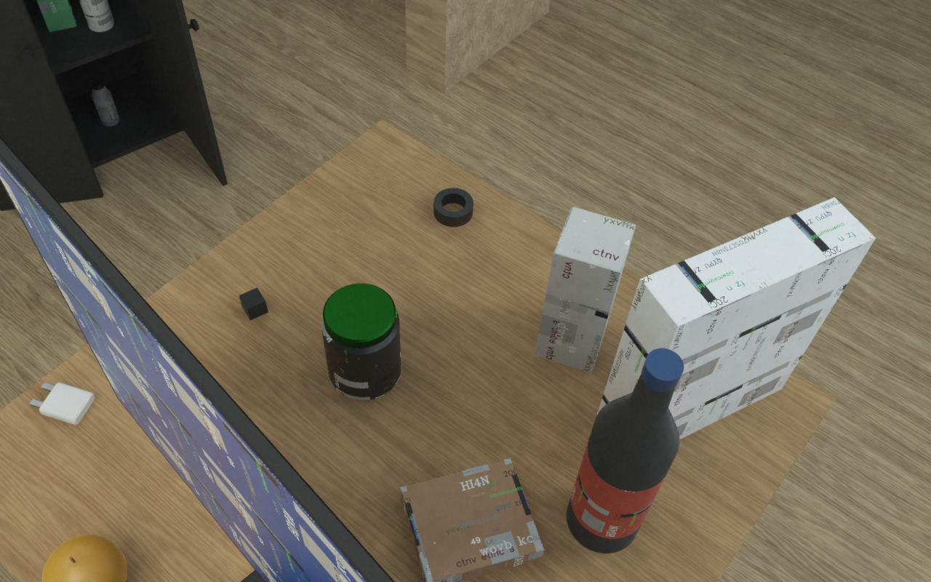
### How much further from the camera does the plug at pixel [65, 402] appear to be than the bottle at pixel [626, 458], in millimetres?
The plug at pixel [65, 402] sits 219 mm further back.

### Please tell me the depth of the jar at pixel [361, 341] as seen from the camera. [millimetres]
Depth: 918 mm.

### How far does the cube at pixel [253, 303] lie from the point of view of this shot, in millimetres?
Looks like 1057 mm.

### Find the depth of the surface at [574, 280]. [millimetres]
Looks like 925 mm.

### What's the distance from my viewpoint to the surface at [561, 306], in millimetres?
I'd say 967 mm.

